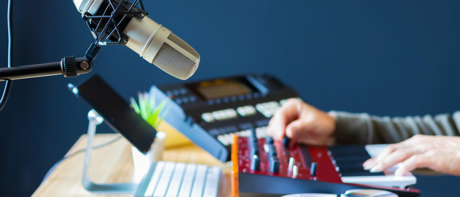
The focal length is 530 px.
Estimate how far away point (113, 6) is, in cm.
85.4
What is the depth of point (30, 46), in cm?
184.3
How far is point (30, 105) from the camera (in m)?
1.911
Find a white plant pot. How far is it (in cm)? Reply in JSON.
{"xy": [148, 157], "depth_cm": 119.4}
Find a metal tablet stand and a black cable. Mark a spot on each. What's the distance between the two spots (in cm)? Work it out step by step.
Metal tablet stand: pixel (86, 164), depth ~ 112.3 cm
Black cable: pixel (77, 153), depth ~ 131.6 cm
Gap across the image ~ 7.4 cm
Depth gap = 131.6 - 112.3 = 19.3 cm
Distance = sqrt(gap across the image**2 + depth gap**2) = sqrt(7.4**2 + 19.3**2) = 20.7 cm
